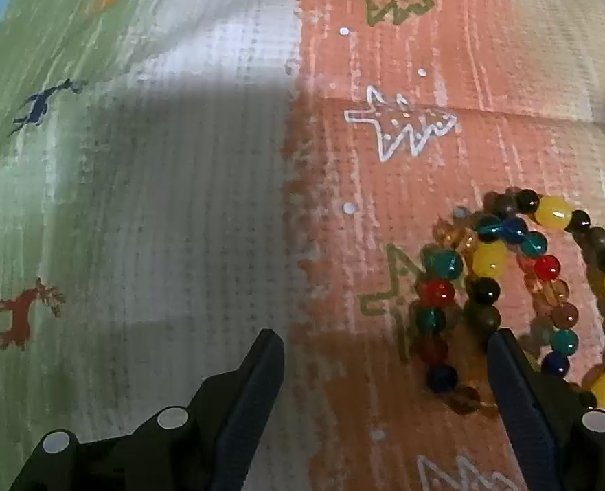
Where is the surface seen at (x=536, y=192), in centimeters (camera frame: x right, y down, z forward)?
(9.0, -2.1, 14.4)

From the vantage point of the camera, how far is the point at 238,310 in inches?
5.09

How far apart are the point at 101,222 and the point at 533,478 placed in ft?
0.479

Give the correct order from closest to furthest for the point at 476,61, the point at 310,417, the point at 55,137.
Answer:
the point at 310,417
the point at 55,137
the point at 476,61

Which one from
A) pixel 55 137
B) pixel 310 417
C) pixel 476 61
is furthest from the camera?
pixel 476 61

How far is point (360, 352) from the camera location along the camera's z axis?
0.126 metres

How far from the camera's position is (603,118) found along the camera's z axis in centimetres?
15.8

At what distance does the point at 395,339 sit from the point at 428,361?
0.013 meters

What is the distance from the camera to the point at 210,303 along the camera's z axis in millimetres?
129

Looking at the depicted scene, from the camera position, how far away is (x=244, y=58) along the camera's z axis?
15.5cm

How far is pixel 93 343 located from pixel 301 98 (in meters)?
0.114

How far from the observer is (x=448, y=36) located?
16.8cm

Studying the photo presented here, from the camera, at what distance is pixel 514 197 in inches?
5.54

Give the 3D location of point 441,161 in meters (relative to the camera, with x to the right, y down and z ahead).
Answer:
(0.051, -0.031, 0.147)

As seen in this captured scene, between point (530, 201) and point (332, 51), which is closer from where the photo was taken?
point (530, 201)

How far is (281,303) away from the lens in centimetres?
13.1

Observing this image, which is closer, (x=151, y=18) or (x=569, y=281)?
(x=569, y=281)

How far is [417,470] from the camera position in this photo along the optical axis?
4.40 inches

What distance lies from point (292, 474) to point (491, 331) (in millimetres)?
77

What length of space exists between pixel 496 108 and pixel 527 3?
0.090 meters

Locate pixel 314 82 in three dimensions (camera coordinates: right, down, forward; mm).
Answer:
(3, -63, 155)

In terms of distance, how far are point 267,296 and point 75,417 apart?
0.254 ft

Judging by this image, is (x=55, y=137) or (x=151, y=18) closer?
(x=55, y=137)
